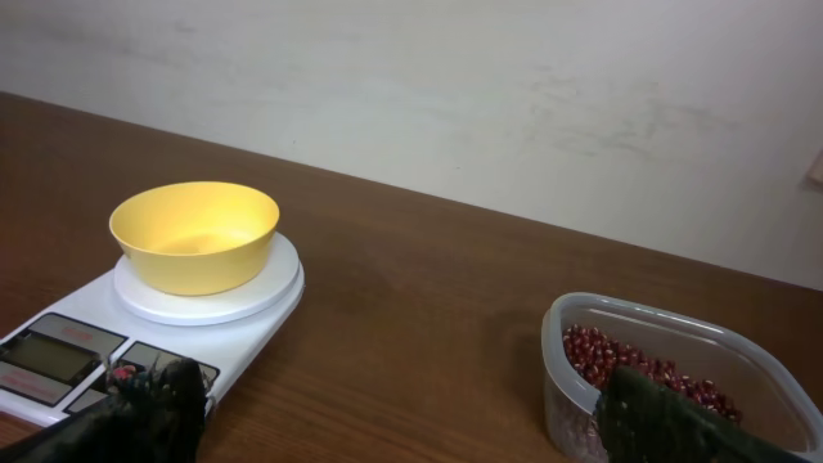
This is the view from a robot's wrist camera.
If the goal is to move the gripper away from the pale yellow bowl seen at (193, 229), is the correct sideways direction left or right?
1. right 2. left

1.

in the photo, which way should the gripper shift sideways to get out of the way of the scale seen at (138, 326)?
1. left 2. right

2.

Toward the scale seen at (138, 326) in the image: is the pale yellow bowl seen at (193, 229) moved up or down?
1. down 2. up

1.

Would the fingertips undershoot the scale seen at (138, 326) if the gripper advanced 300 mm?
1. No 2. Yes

1.

